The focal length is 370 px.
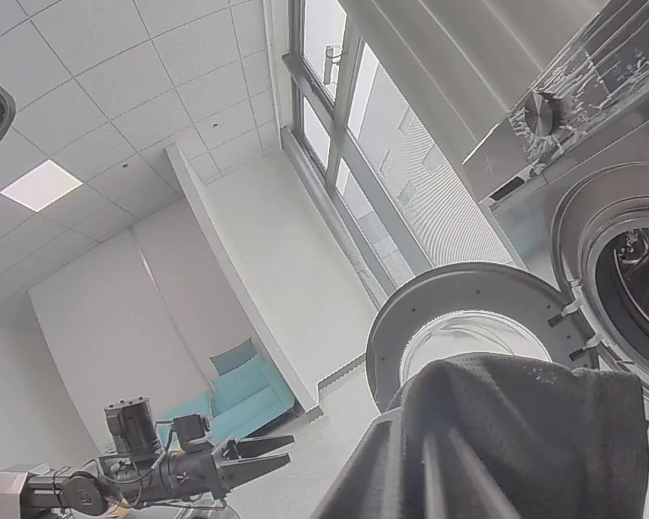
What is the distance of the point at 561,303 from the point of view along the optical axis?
1.810 ft

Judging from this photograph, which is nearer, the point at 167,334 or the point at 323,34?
the point at 323,34

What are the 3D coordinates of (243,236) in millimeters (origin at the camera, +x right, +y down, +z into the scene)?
(-945, -262, 4380)

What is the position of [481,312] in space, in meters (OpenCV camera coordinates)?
(0.276, 0.099, 0.618)

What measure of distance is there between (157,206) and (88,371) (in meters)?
2.122

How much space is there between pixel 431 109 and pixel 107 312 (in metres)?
4.426

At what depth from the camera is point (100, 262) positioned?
438.5cm

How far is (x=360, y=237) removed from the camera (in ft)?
13.543

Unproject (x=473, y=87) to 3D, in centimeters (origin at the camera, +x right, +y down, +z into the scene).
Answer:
(45.8, -55.0, 102.8)

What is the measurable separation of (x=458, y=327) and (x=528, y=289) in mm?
142

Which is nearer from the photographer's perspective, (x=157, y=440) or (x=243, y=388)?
(x=157, y=440)

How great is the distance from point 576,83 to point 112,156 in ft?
12.129

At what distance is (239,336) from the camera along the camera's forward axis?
432.7 cm

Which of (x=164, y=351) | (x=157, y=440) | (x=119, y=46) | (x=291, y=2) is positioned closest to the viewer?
(x=157, y=440)

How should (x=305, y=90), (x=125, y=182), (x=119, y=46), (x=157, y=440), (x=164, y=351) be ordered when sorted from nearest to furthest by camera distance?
(x=157, y=440) < (x=119, y=46) < (x=305, y=90) < (x=125, y=182) < (x=164, y=351)

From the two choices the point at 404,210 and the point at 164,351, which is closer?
the point at 404,210

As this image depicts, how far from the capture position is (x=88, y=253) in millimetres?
4395

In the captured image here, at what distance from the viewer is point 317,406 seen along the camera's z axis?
3.353 meters

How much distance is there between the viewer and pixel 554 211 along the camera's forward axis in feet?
1.601

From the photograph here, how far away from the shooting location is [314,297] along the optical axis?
168.22 inches

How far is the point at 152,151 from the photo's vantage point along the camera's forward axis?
345.0cm

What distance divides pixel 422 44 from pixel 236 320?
12.408 feet

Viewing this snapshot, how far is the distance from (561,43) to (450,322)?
2.381 ft
